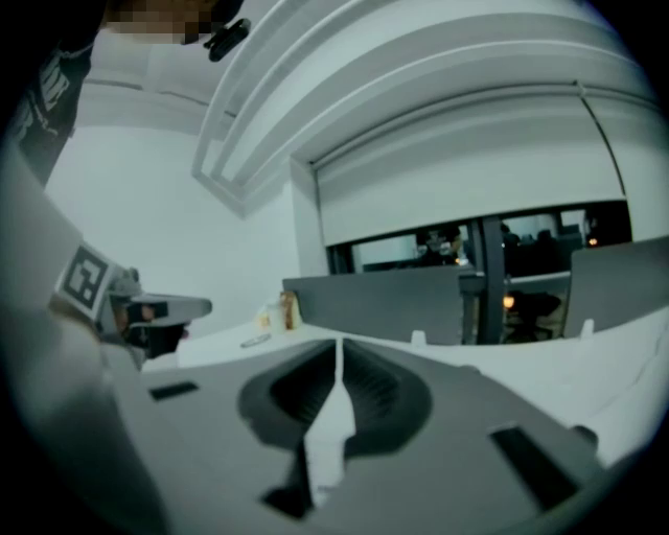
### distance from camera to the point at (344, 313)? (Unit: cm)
60.0 cm

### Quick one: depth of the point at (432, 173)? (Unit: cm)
60.5 cm

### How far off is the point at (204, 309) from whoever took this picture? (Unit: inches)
6.5 in

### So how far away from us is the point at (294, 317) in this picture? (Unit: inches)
29.1 in

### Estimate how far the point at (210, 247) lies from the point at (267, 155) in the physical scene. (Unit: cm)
89.4 cm

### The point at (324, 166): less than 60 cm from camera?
no

